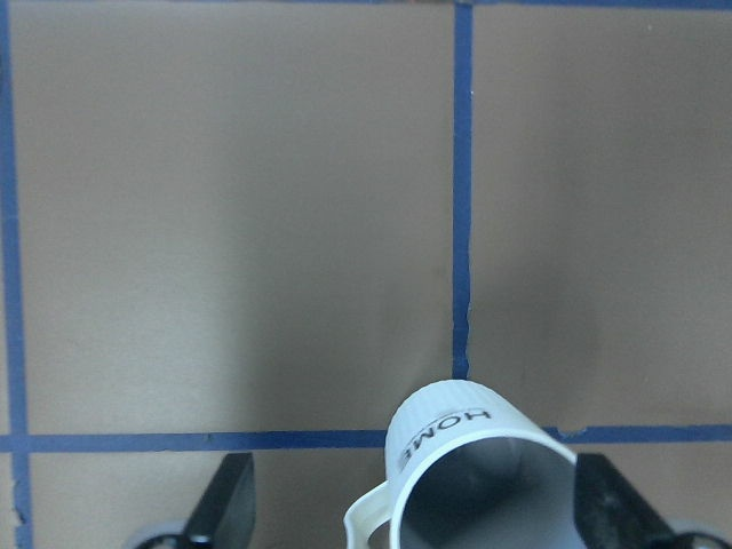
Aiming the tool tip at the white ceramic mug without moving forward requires 4.6cm to the right and 6.7cm down.
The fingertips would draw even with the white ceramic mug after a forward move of 12.2cm.
